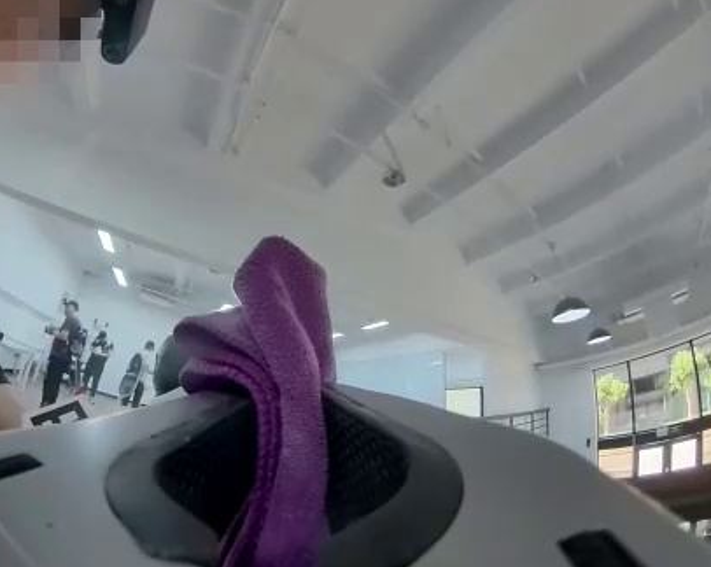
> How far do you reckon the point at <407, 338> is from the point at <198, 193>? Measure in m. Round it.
Around 5.5 m, point to point.
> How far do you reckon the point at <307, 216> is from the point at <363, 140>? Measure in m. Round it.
Around 1.1 m, point to point.
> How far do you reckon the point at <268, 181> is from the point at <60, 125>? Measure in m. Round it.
Around 2.5 m, point to point.
